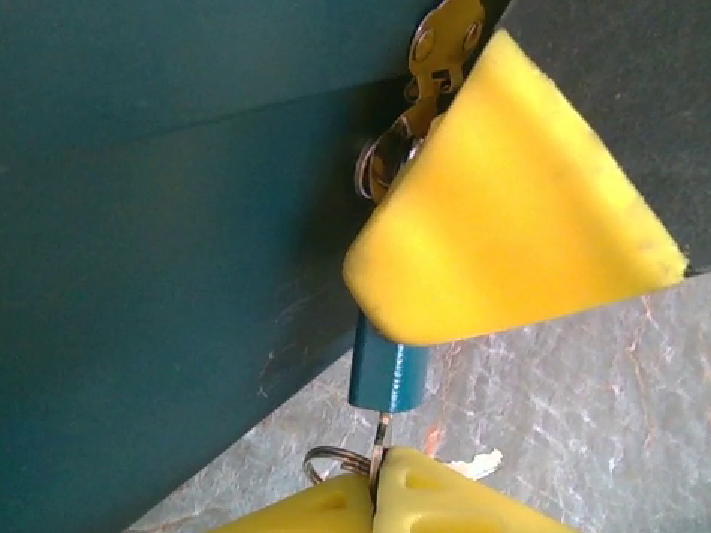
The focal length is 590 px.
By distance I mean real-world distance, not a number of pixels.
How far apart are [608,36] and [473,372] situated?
0.180 metres

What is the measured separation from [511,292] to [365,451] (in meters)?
0.126

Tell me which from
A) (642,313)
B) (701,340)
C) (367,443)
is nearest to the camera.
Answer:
(367,443)

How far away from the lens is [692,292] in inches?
15.63

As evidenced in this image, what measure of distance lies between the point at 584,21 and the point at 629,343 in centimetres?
28.3

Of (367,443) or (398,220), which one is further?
(367,443)

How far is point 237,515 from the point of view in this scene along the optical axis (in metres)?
0.153

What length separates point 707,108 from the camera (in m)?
0.064

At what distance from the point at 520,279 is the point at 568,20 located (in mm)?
31

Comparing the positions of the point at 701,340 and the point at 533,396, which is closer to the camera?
the point at 533,396

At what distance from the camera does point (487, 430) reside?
0.220 metres

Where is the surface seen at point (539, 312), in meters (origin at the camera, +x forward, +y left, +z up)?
(0.072, -0.023, -0.006)

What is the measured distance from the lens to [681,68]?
0.065 meters

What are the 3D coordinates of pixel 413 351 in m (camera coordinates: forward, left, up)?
(0.083, -0.008, -0.012)

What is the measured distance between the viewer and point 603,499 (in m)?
0.237

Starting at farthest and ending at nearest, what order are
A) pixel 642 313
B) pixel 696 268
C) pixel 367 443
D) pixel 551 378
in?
pixel 642 313 → pixel 551 378 → pixel 367 443 → pixel 696 268

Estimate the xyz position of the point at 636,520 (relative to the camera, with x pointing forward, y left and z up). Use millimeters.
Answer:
(241, -117, -106)

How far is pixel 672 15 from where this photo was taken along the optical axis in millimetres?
65

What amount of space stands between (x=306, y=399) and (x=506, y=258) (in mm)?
124

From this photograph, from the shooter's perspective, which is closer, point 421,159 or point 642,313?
point 421,159

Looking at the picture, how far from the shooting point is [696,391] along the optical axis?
32.7 cm

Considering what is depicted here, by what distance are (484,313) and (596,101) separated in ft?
0.094

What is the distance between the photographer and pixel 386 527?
0.225 ft
